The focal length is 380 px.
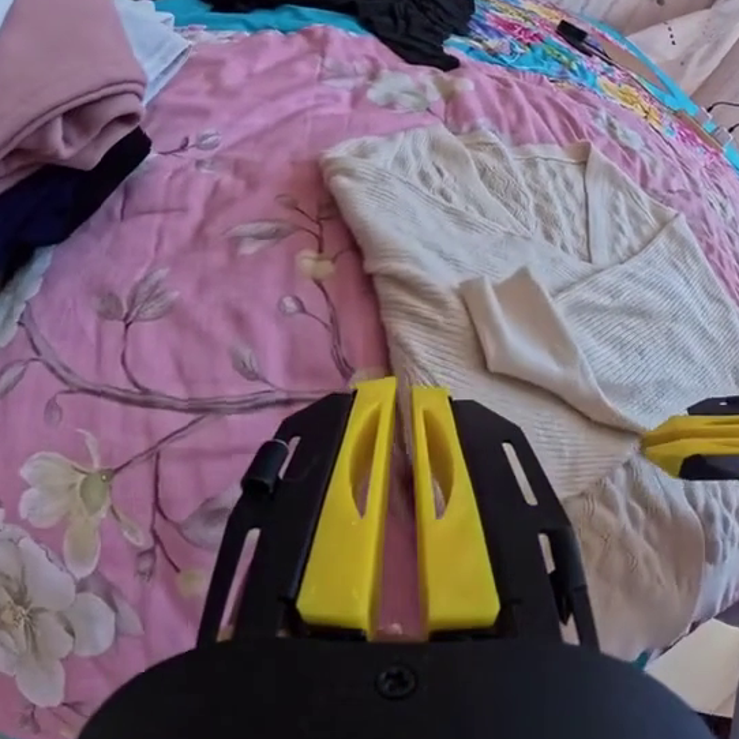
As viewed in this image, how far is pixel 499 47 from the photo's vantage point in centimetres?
65.3

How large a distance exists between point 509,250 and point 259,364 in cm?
25.1

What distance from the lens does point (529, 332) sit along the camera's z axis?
279mm

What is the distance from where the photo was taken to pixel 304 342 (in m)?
0.27

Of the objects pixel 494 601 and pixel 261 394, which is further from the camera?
pixel 261 394

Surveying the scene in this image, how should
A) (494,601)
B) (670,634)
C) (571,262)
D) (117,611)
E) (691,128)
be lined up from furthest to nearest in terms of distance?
(691,128), (571,262), (670,634), (117,611), (494,601)

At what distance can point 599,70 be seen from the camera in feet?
2.47

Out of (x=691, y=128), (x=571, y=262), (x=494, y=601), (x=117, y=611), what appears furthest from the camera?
(x=691, y=128)

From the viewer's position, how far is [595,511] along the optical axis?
241mm

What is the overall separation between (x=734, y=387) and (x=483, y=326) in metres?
0.37

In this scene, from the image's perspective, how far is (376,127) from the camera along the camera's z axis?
1.306ft

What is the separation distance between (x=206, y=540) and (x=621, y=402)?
34.1 centimetres

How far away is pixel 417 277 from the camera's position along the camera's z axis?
0.26m

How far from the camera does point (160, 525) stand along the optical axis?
0.678 feet

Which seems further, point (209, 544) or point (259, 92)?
point (259, 92)

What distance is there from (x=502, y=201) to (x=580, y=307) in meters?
0.15

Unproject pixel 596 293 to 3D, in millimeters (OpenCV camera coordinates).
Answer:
(233, -80, 350)

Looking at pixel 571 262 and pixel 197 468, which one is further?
pixel 571 262

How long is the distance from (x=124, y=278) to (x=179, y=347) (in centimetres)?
8.7

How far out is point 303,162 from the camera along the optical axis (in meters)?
0.35

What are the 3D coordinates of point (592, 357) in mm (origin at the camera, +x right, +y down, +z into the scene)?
(199, -12, 308)

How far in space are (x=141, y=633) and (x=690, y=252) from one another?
0.74m

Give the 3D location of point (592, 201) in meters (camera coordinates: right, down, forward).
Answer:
(0.292, -0.229, 0.431)
